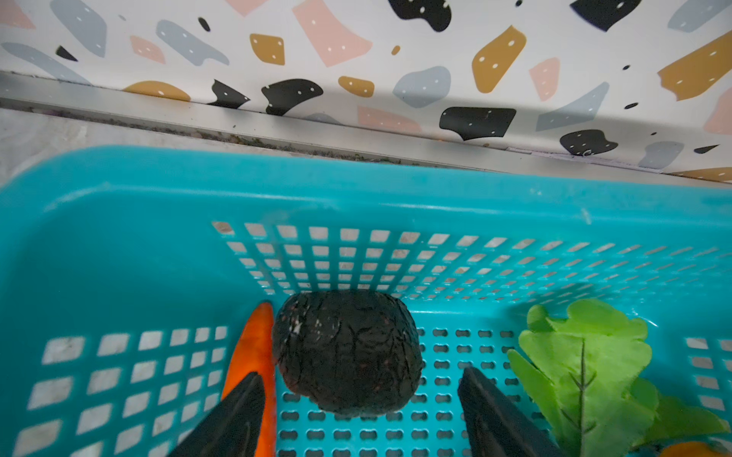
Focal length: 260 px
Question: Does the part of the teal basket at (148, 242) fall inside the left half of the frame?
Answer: Yes.

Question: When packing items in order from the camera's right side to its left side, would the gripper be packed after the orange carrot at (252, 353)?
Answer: No.

